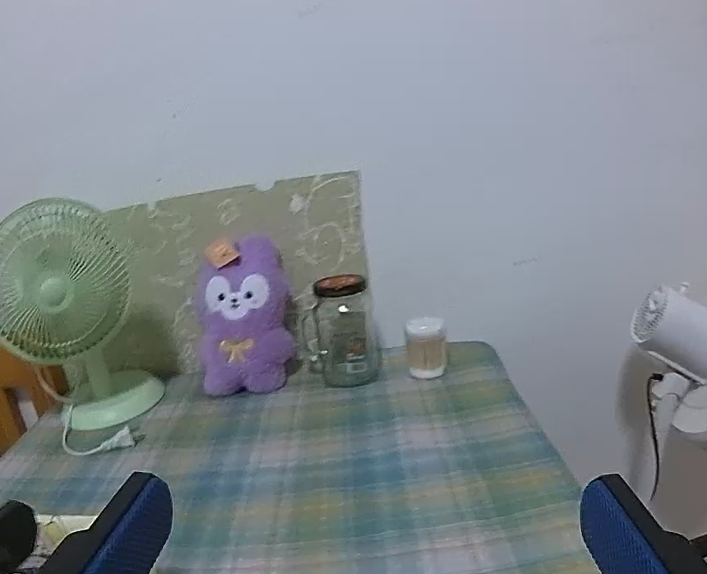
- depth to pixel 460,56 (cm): 68.9
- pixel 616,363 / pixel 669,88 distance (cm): 49.5
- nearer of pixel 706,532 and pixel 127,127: pixel 127,127
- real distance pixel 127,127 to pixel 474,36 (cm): 54.0
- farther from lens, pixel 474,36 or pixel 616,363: pixel 616,363
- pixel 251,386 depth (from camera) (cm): 69.0
